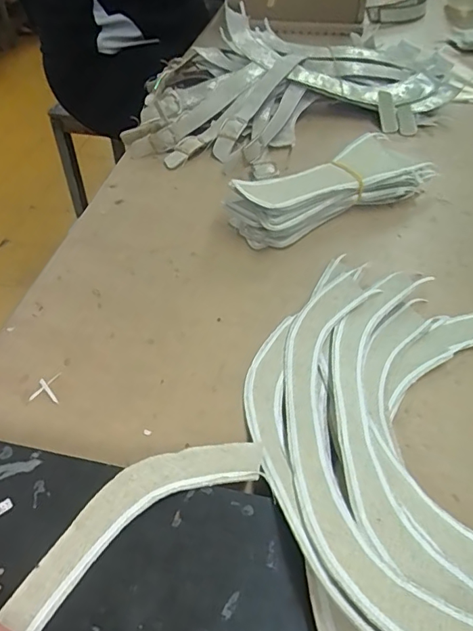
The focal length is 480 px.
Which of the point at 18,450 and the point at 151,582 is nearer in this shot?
the point at 151,582

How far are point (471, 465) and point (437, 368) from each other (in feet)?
0.20

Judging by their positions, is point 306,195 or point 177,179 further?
point 177,179

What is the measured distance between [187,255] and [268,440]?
0.18 meters

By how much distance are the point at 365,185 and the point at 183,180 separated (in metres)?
0.17

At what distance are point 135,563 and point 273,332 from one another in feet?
0.54

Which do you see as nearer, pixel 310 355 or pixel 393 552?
pixel 393 552

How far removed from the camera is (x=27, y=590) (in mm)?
199

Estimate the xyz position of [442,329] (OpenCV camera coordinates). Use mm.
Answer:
(137, 9, 322)

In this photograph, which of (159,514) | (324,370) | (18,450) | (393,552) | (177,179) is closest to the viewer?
(393,552)

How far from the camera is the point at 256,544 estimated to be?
0.21m

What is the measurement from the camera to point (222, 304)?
34.6cm

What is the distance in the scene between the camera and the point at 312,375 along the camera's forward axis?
295 mm

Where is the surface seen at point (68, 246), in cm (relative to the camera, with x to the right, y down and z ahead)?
(-13.5, -5.5, 38.9)

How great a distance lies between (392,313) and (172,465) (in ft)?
0.59

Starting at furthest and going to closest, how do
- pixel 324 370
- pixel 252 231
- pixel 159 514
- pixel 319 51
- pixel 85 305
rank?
1. pixel 319 51
2. pixel 252 231
3. pixel 85 305
4. pixel 324 370
5. pixel 159 514

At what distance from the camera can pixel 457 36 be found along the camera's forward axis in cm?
64.6

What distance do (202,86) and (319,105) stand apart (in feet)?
0.43

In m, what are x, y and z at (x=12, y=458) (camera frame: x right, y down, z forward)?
(-0.111, 0.071, 0.241)

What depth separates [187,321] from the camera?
33.5 centimetres

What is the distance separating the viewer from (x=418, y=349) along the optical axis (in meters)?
0.31

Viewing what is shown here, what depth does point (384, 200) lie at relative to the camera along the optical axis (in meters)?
0.42

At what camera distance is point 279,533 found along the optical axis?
0.706 feet
